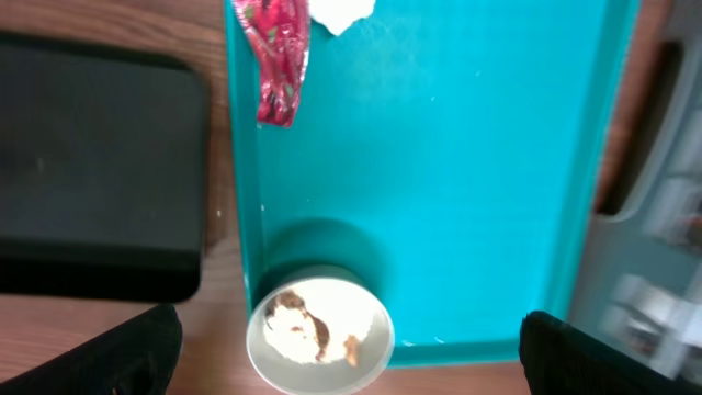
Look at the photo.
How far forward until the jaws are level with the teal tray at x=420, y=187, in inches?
Close to 8.4 in.
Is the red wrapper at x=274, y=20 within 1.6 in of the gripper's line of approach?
No.
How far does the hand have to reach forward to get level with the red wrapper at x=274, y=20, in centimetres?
19.2 cm ahead.
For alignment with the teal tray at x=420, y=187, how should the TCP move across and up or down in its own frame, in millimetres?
Go 60 mm to the right and 56 mm down.
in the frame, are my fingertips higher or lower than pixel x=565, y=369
In the frame, the fingertips appear higher than pixel x=565, y=369.
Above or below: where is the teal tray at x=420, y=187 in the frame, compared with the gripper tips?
In the frame, the teal tray at x=420, y=187 is above the gripper tips.
